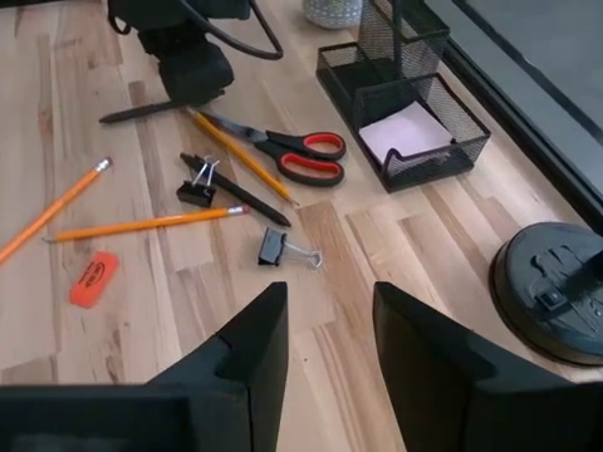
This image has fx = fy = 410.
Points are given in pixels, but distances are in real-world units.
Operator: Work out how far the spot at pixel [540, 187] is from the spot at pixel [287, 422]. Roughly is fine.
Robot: 348 millimetres
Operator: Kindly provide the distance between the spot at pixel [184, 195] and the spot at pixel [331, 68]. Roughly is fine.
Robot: 230 millimetres
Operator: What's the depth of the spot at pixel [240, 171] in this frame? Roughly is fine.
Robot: 423 millimetres
